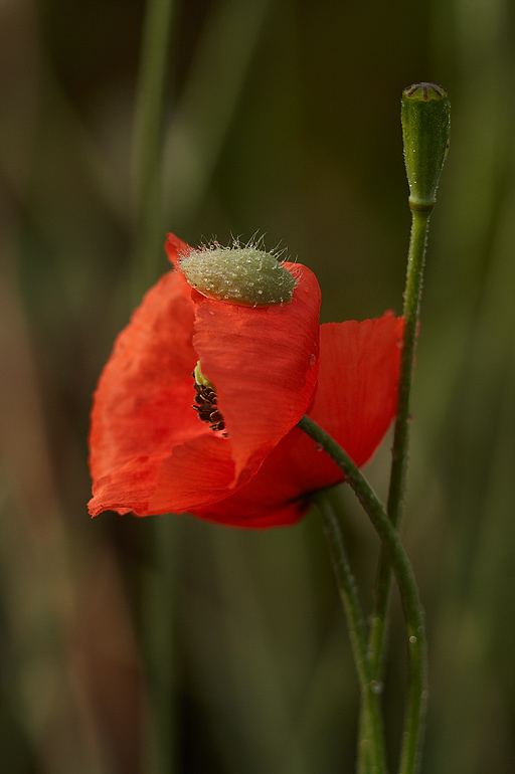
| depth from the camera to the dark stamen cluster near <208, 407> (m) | 0.182 |
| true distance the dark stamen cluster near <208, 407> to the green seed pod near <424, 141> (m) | 0.053 |
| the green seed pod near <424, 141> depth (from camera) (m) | 0.155 |
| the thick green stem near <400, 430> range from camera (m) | 0.160 |
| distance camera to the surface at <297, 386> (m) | 0.155 |
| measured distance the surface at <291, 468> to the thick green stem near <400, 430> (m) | 0.019 |
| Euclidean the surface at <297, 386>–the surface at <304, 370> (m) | 0.003 |
